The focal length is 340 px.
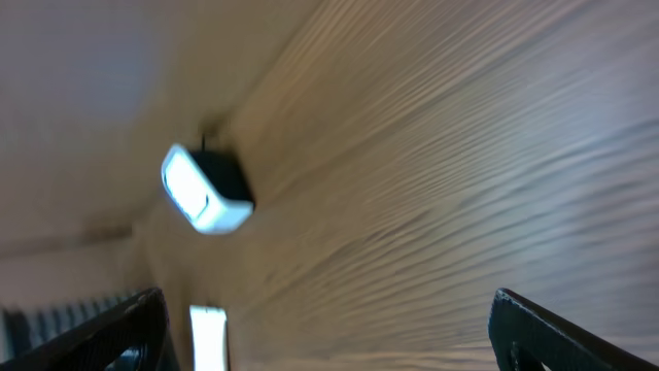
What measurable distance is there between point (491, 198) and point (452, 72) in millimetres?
108

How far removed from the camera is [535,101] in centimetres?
23.7

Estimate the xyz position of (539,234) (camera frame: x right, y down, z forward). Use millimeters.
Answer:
(155, 37, 241)

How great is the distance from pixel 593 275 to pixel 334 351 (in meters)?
0.282

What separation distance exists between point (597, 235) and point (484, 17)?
0.177m

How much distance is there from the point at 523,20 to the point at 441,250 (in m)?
0.190

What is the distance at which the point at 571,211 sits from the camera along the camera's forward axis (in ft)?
0.744

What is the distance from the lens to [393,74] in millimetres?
315

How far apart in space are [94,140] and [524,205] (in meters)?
0.538

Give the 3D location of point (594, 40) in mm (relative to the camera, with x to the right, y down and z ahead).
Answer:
(172, -92, 212)

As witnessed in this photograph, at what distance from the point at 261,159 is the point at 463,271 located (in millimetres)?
302

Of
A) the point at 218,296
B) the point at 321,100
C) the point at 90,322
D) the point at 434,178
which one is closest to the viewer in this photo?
the point at 90,322

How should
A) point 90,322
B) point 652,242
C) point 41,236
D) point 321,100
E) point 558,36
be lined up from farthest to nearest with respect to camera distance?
point 41,236
point 321,100
point 558,36
point 652,242
point 90,322

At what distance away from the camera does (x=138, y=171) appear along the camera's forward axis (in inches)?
23.65

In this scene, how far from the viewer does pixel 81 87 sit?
0.372m

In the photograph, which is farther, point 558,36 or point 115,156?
point 115,156

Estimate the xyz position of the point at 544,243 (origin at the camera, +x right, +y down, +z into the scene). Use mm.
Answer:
(157, 43, 240)

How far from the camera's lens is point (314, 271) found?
16.22 inches

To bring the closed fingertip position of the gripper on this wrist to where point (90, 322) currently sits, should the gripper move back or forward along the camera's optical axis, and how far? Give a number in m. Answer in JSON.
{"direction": "back", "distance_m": 0.023}

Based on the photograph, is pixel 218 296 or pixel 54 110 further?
pixel 218 296

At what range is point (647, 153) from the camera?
199 mm

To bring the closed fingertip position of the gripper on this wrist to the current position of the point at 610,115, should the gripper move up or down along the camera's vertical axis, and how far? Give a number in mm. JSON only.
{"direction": "up", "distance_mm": 78}

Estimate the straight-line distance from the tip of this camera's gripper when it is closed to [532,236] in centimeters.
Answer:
21.4

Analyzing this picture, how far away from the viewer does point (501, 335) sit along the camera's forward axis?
8.8 cm

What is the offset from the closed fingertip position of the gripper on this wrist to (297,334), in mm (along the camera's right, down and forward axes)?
(-39, 165, 349)

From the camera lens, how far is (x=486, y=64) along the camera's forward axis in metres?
0.258

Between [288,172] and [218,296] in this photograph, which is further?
[218,296]
